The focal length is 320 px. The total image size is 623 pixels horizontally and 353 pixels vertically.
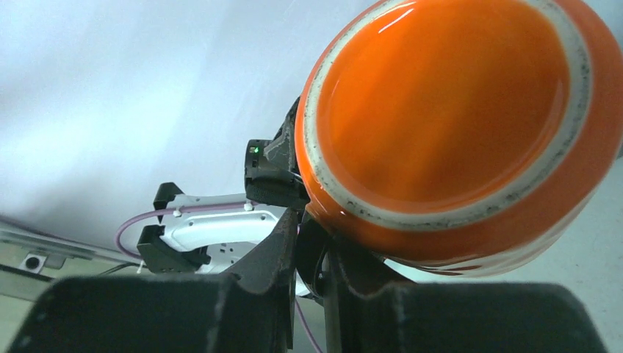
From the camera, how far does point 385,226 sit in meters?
0.093

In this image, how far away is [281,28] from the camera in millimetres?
701

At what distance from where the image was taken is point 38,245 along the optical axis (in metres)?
0.670

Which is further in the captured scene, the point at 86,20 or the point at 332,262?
the point at 86,20

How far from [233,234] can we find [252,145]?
135 millimetres

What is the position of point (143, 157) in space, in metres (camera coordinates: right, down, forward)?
(-0.382, -0.044, 0.705)

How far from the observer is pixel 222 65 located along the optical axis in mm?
690

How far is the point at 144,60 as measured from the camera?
635 mm

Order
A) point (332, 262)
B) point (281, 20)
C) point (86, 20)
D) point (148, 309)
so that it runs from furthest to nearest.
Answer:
point (281, 20), point (86, 20), point (332, 262), point (148, 309)

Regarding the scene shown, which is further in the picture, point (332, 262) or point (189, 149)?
point (189, 149)

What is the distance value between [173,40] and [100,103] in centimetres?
19.7

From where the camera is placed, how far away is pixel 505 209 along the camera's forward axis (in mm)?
80

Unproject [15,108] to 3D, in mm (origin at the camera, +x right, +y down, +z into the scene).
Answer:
(-566, -129, 594)

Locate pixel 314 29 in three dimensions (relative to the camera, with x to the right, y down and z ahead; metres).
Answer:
(0.001, -0.338, 0.726)

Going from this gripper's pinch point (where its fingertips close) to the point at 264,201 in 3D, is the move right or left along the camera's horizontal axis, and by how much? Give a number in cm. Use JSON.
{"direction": "left", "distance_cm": 4.7}

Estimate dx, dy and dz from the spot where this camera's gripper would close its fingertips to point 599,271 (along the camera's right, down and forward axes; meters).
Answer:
(0.331, 0.093, 0.212)

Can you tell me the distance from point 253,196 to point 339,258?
226 millimetres

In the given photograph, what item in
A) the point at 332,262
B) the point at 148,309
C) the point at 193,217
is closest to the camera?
the point at 148,309

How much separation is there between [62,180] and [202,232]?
493mm

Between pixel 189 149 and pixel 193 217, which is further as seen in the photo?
pixel 189 149

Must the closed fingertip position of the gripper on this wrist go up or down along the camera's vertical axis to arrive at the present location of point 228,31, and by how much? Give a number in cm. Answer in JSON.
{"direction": "up", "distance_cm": 32.5}

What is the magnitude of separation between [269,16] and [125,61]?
307mm

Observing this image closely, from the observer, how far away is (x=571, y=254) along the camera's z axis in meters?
0.390

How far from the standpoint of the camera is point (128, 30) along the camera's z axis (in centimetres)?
60.7

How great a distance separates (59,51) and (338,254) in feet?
2.410

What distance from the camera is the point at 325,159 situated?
0.105 metres

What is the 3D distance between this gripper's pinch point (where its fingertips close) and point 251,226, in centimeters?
23.7
